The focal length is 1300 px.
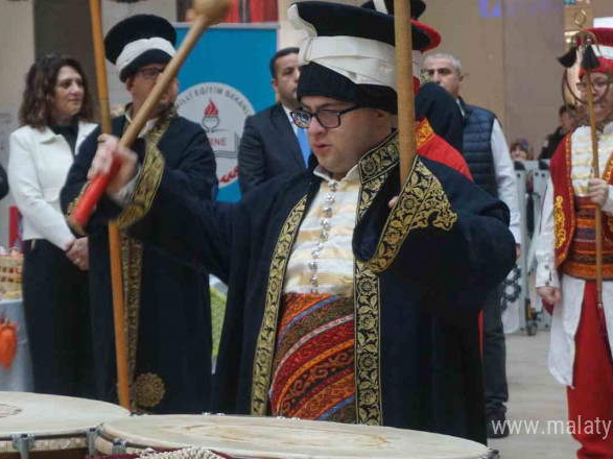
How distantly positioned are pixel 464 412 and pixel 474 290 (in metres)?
0.36

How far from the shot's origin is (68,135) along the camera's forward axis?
6.25m

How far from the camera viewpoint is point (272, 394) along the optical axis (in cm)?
313

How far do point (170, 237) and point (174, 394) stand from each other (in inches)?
77.5

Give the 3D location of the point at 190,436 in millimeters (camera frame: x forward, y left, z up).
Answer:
(2438, 217, -389)

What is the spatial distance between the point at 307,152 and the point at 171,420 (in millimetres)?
3928

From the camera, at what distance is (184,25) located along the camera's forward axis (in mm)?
7268

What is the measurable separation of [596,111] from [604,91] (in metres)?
0.09

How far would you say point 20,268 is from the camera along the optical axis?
628 centimetres

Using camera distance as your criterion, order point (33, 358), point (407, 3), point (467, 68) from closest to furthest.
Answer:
point (407, 3) < point (33, 358) < point (467, 68)

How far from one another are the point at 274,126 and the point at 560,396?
2963mm

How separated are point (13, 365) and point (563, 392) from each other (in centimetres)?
368

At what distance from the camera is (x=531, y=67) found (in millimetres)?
13796

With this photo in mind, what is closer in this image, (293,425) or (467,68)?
(293,425)

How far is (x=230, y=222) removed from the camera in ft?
10.8

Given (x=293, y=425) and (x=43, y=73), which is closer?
(x=293, y=425)

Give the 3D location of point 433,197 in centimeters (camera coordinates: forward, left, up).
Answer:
(267, -26, 7)

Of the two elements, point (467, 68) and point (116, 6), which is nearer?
point (116, 6)

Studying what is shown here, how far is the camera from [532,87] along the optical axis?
13.8 metres

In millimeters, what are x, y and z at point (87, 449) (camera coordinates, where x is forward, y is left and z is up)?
(2777, 468, -469)

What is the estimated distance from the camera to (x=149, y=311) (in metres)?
5.06

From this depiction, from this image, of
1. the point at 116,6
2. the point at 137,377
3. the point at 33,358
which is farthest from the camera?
the point at 116,6

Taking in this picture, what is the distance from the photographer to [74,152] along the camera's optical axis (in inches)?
244
